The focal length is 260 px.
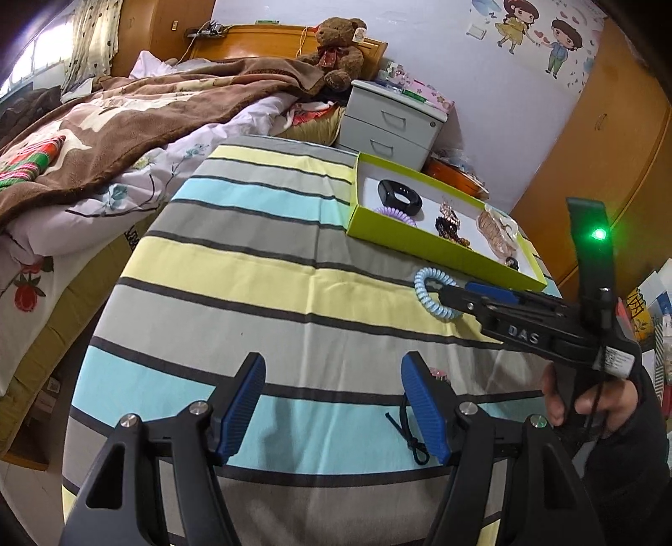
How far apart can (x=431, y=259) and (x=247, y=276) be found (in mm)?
177

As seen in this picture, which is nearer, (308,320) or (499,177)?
(308,320)

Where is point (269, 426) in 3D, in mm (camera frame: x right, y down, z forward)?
(-34, 74, 124)

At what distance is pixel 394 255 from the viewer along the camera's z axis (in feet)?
0.789

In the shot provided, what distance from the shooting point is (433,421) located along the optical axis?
0.075m

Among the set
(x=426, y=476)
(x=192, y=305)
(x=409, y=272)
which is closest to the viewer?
(x=426, y=476)

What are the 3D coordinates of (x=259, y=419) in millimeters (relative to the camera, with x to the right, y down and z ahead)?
(-39, 71, 124)

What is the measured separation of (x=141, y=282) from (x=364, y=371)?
17.0 centimetres

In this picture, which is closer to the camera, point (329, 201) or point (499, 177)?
point (329, 201)

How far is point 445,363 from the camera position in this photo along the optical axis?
180mm

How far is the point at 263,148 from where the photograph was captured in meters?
0.319

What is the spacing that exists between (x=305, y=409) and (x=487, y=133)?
5.028 feet

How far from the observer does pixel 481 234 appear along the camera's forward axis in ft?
1.087

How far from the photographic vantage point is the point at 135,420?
0.061m

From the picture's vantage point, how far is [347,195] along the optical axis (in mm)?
283

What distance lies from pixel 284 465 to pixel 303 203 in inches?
9.03

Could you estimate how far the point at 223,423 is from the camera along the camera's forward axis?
0.069 m

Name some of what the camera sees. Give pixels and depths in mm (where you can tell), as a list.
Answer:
- green tray [441, 248]: 233 mm
- blue spiral hair tie [424, 294]
- thin dark cord [410, 437]
- striped cloth [261, 269]: 187 mm
